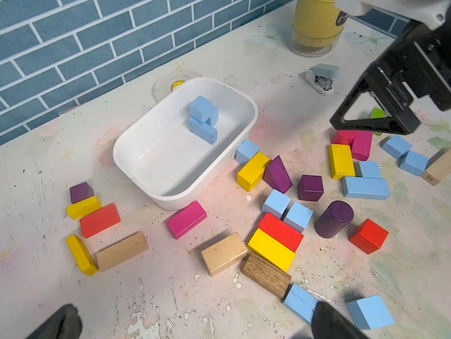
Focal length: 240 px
The sideways correction needed to align the end effector with the white tray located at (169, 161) is 0.045m to the left.
The along-axis distance from the fingertips to the white tray works out to 0.339m.
The approach depth from the fingertips to the pink brick located at (191, 216) is about 0.240m.
With respect to the gripper tips, the lateral displacement of the pink brick located at (191, 216) is 0.004m to the left.
